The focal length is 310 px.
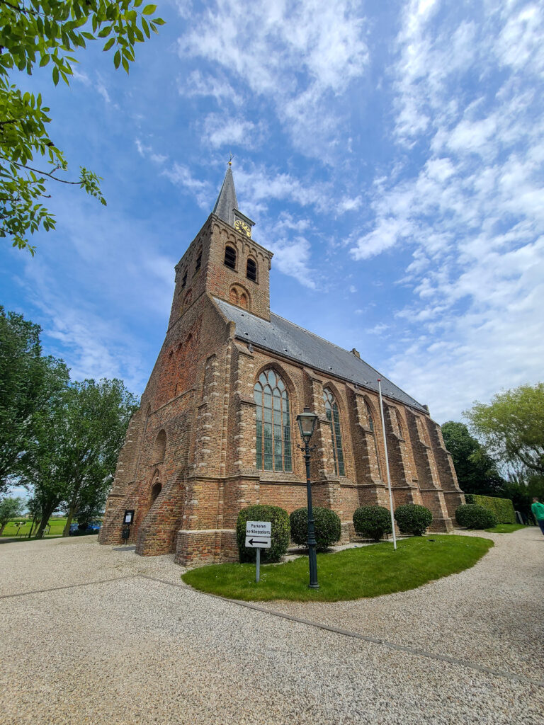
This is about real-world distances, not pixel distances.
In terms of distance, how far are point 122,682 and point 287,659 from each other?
199 cm

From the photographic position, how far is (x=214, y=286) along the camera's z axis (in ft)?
62.4

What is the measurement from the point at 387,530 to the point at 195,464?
33.5 ft

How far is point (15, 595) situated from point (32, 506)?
28.9 metres

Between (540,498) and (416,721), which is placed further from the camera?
(540,498)

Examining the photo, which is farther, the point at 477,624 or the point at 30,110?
the point at 477,624

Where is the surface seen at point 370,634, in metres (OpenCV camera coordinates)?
(1.54, 4.26, 4.79)

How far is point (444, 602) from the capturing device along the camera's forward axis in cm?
642

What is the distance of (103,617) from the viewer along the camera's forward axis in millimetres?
5703

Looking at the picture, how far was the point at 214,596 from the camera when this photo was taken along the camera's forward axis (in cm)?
708

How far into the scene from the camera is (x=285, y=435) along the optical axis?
51.3 feet

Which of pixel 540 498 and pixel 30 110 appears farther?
pixel 540 498

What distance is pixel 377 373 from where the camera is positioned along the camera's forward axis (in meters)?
31.9

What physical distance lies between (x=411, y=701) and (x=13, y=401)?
2542 centimetres

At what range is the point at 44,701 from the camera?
3.15 metres

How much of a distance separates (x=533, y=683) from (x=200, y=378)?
13882mm

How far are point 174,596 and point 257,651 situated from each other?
12.2 ft

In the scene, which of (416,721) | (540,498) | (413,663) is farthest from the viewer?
(540,498)

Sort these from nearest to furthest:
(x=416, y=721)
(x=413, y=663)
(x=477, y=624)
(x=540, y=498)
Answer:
(x=416, y=721)
(x=413, y=663)
(x=477, y=624)
(x=540, y=498)

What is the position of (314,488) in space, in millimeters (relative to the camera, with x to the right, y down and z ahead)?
(2060, 6077, 14703)

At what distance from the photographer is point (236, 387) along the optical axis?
44.8 feet

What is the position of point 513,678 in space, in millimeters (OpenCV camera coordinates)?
(2740, 3582, 3465)

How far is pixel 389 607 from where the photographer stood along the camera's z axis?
617 cm
